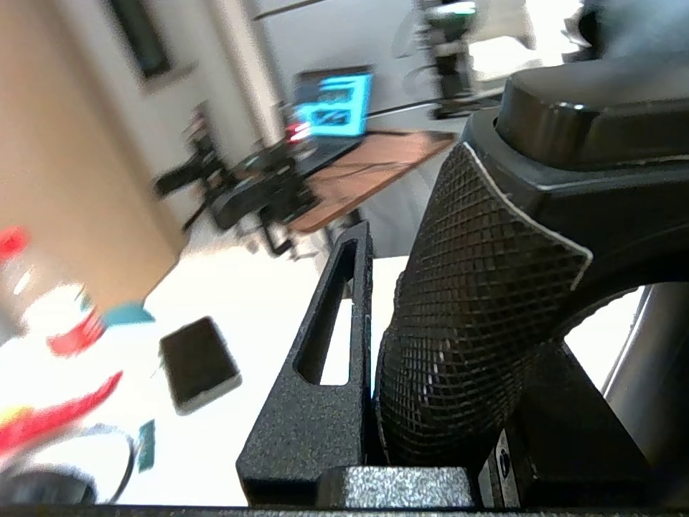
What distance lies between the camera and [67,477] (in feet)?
1.48

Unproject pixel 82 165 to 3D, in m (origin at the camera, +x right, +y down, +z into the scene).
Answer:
(-1.155, -0.412, 2.153)

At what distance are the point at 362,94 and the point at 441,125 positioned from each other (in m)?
0.26

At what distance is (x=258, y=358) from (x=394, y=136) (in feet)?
2.99

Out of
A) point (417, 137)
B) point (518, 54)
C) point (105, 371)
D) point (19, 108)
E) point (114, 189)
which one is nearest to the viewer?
point (105, 371)

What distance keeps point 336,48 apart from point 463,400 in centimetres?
152.3

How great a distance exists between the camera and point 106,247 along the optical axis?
2.21 metres

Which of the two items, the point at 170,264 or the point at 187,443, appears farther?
the point at 170,264

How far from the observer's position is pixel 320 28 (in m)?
1.43

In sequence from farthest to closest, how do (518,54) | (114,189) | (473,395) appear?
(114,189), (518,54), (473,395)

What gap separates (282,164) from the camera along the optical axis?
101.0cm

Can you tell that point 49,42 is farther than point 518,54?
Yes

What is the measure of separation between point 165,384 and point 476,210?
23.07 inches

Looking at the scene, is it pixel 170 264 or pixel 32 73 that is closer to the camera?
pixel 32 73

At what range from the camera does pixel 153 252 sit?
2.49m

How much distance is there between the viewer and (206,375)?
54.6 centimetres

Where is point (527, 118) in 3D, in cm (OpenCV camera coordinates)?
(2.0, -1.6, 5.0)

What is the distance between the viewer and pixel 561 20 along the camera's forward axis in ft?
3.83

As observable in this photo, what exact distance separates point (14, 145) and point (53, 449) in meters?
1.75

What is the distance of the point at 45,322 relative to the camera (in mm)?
545

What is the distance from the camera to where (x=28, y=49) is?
6.474 ft

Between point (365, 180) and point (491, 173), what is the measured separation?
1.07 metres

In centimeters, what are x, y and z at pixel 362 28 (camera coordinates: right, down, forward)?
(5.8, -67.7, 137.9)
